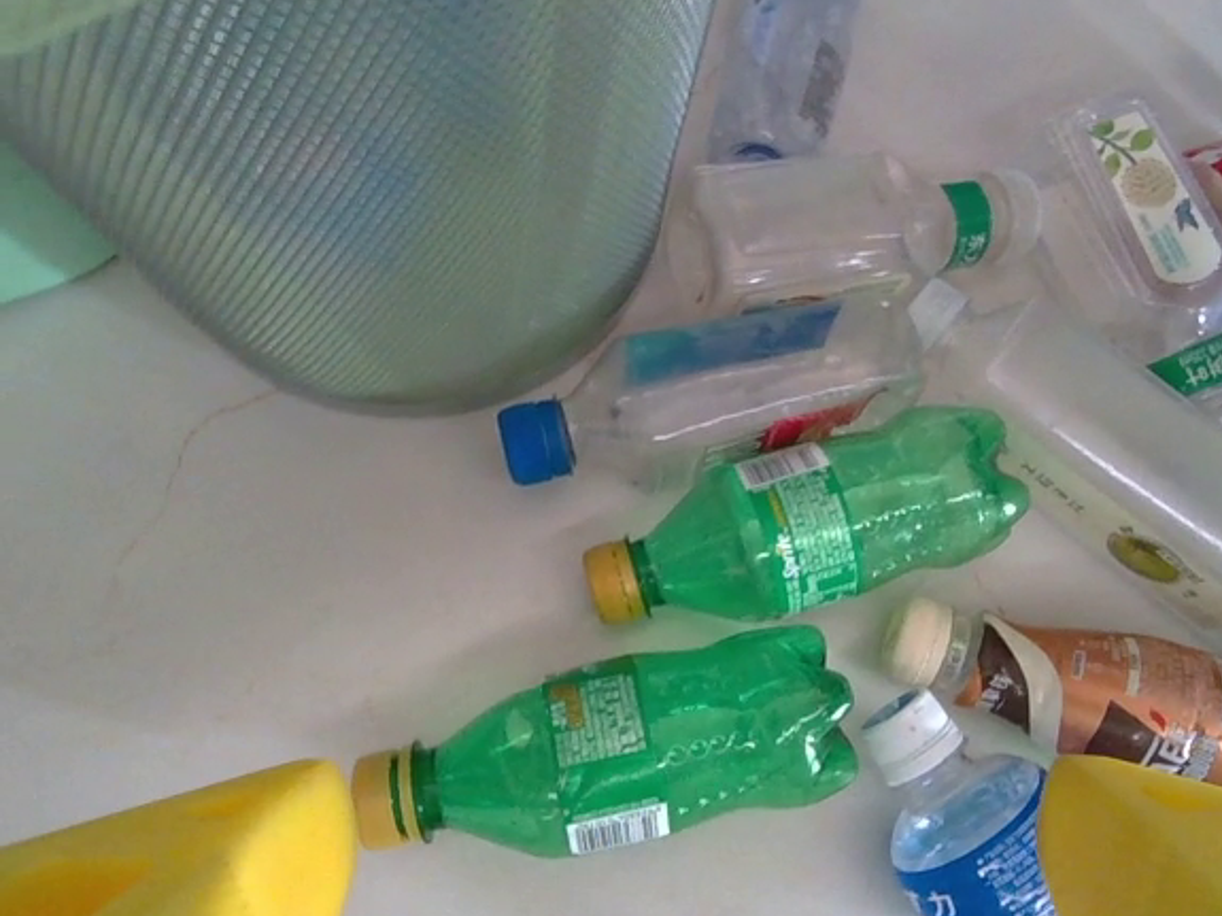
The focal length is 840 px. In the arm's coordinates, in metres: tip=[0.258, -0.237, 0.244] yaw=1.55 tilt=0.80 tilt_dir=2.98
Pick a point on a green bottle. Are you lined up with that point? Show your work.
Green bottle: pixel (638, 749)
Going straight down, the gripper lands at: (617, 793)
Gap right in the image ~ 0.006 m
Gap up in the image ~ 0.013 m
Image right, in the arm's axes = (cos(yaw), sin(yaw)) = (cos(1.55), sin(1.55)) = (0.021, 1.000)
Image up, in the arm's axes = (-sin(yaw), cos(yaw)) = (-1.000, 0.021)
Move = gap right * image right + gap up * image up = 0.006 * (0.021, 1.000) + 0.013 * (-1.000, 0.021) = (-0.013, 0.006) m
New position = tip + move = (0.258, -0.237) + (-0.013, 0.006) = (0.245, -0.231) m
Length of the move = sqrt((-0.013)**2 + 0.006**2) = 0.014 m
Lined up (within 0.02 m)? 0.014 < 0.02, so yes
